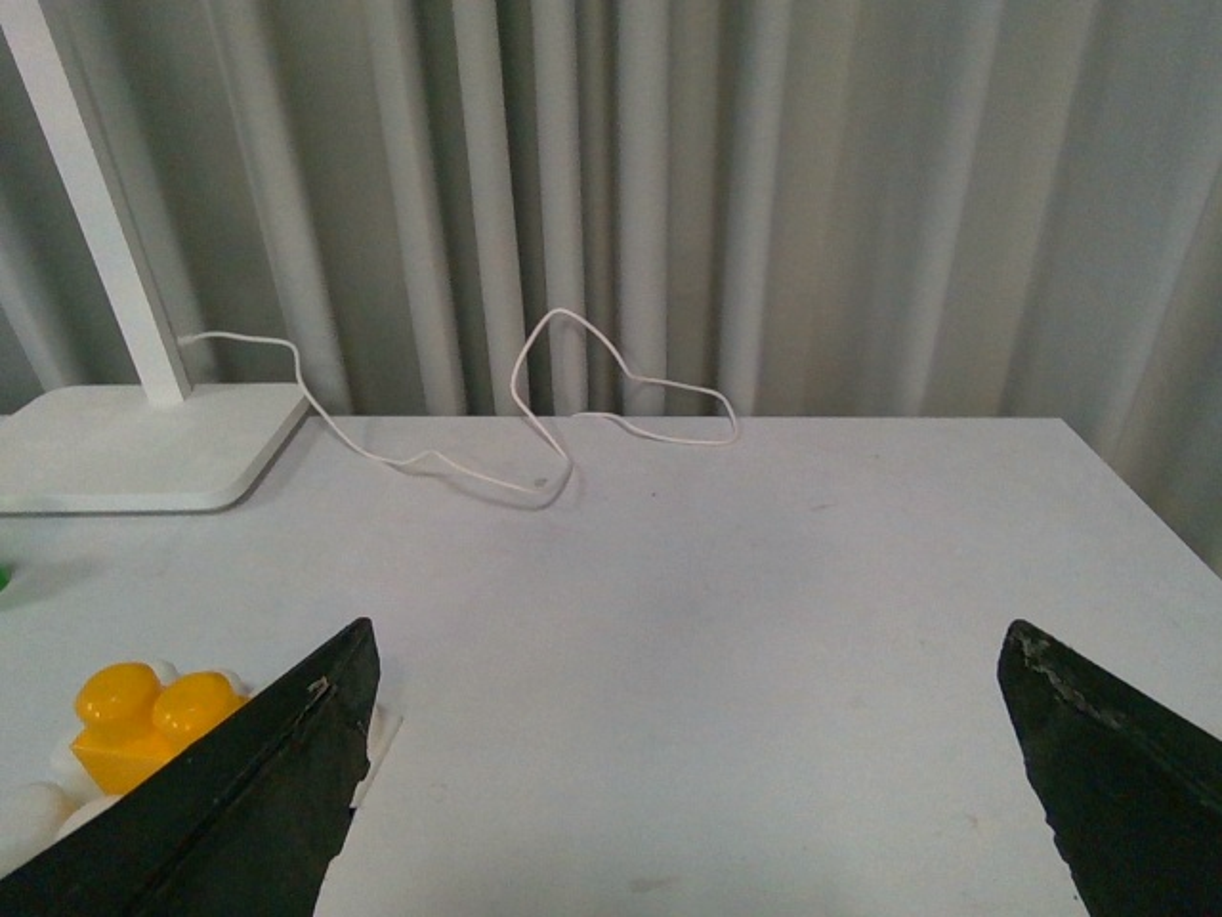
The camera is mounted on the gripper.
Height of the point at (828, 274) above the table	9 centimeters
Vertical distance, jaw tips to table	20 centimeters
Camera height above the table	28 centimeters
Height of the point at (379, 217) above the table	14 centimeters
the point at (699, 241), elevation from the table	12 centimeters
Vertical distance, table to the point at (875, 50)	25 centimeters
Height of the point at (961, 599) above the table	0 centimeters
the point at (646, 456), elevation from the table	0 centimeters
